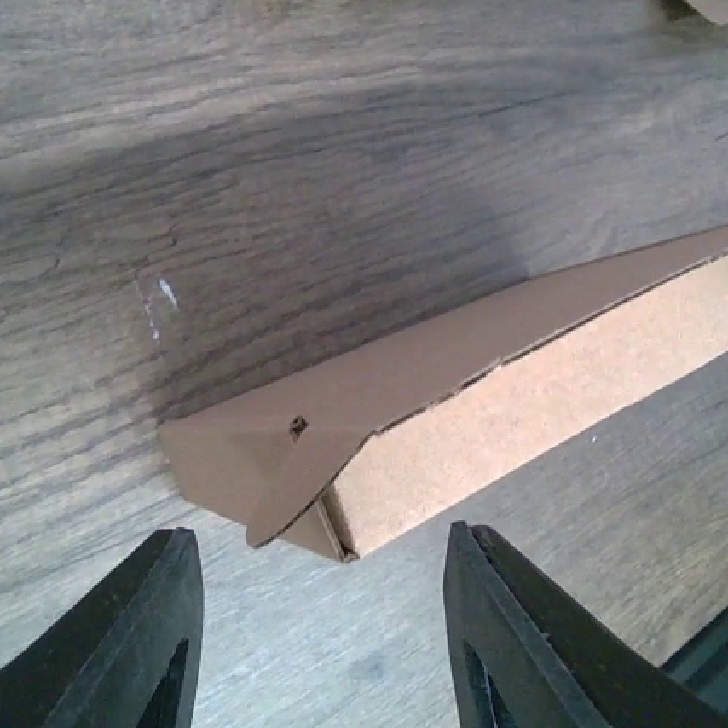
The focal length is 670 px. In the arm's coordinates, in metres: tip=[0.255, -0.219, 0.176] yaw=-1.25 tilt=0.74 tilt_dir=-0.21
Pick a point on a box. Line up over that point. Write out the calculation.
Box: pixel (338, 456)
Spot straight below the gripper: (132, 497)
Offset right in the picture ≈ 0.009 m
Offset up in the picture ≈ 0.016 m
Picture right, in the arm's axes = (cos(yaw), sin(yaw)) = (cos(-1.25), sin(-1.25)) = (0.315, -0.949)
Picture up, in the arm's axes = (-sin(yaw), cos(yaw)) = (0.949, 0.315)
Move = offset right × picture right + offset up × picture up = 0.009 × (0.315, -0.949) + 0.016 × (0.949, 0.315) = (0.018, -0.004) m
New position = tip + move = (0.255, -0.219) + (0.018, -0.004) = (0.273, -0.223) m
Distance to move = √(0.018² + (-0.004)²) = 0.018 m
Already lined up (within 0.02 m)? 0.018 < 0.02, so yes
